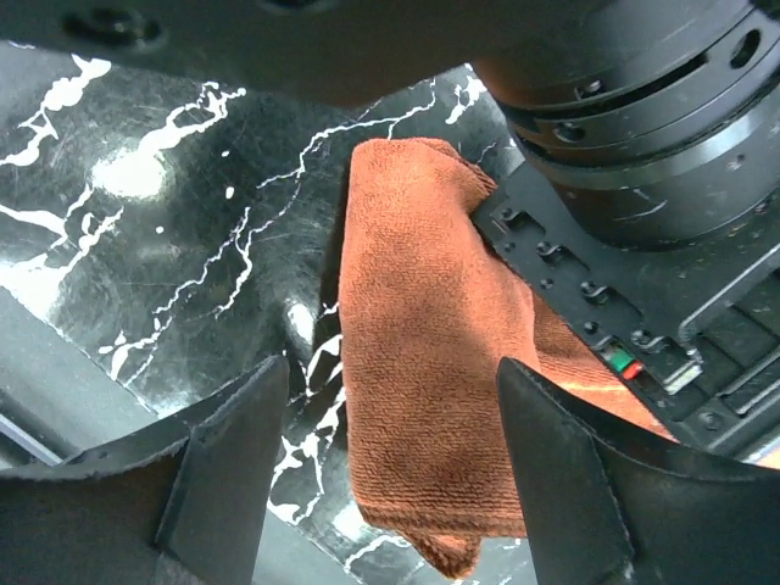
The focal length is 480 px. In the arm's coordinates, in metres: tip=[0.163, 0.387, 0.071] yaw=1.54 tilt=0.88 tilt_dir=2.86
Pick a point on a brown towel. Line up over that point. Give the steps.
Brown towel: at (434, 310)
Spot straight below the gripper: (384, 357)
Gap right in the image ~ 0.017 m
Gap up in the image ~ 0.015 m
Image right, in the arm's axes = (cos(yaw), sin(yaw)) = (cos(1.54), sin(1.54)) = (0.031, 1.000)
Image up, in the arm's axes = (-sin(yaw), cos(yaw)) = (-1.000, 0.031)
Move = gap right * image right + gap up * image up = 0.017 * (0.031, 1.000) + 0.015 * (-1.000, 0.031) = (-0.014, 0.017) m
Target = tip + move = (0.163, 0.387) + (-0.014, 0.017) = (0.149, 0.404) m
Length of the move = sqrt((-0.014)**2 + 0.017**2) = 0.022 m
Already lined up (within 0.02 m)? 0.022 >= 0.02, so no
